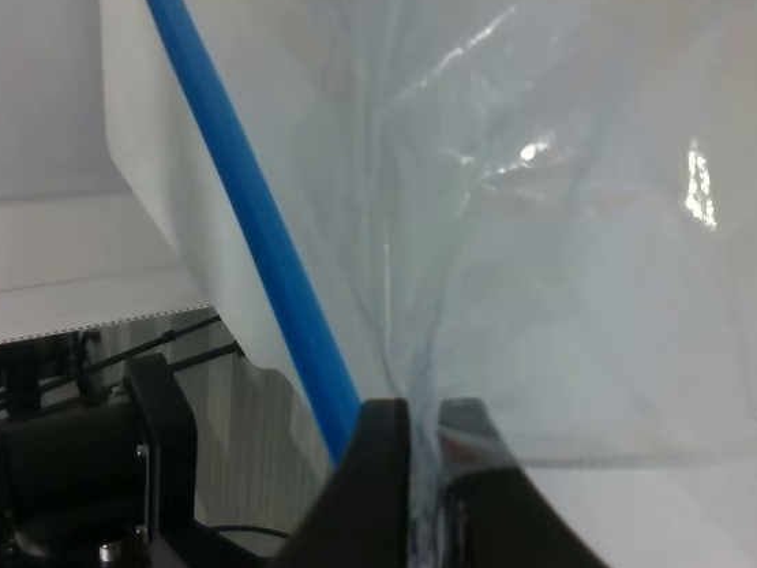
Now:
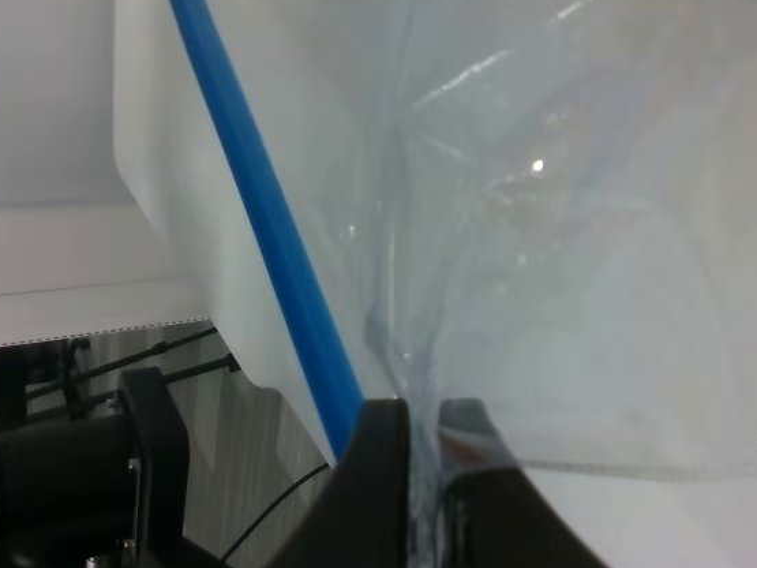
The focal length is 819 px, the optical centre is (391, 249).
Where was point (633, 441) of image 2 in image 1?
[632, 413]
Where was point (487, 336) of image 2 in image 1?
[483, 313]
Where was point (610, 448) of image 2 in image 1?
[609, 421]
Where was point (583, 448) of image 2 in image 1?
[582, 422]
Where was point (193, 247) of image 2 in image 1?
[190, 236]
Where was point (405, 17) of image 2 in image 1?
out of view
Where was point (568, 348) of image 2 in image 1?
[563, 323]
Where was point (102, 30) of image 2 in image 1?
[89, 21]
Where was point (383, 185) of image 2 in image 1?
[374, 165]
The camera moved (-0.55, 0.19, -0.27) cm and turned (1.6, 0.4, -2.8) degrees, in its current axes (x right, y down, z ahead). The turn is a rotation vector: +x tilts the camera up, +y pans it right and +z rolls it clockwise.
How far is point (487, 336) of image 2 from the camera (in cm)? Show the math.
Match in image 1: (483, 313)
Lens distortion: small
With the camera's turn undone = (483, 313) rotated by (-1.6, -0.4, 2.8) degrees = (474, 340)
Disparity in x = 474 - 487 = -13 px
Pixels from centre = 474 - 391 = 83 px
Depth = (focal length * move right - pixels from centre * move ahead) / disparity = (819 * (-0.55) - 83 * (-0.27)) / (-13) = (-450.45 - (-22.41)) / (-13) = -428.04 / (-13) = 32.9 cm
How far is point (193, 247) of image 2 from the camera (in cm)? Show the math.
Match in image 1: (190, 236)
Lens distortion: small
With the camera's turn undone = (190, 236) rotated by (-1.6, -0.4, 2.8) degrees = (184, 249)
Disparity in x = 184 - 193 = -9 px, too small to triangulate
Estimated depth: about 65.0 cm
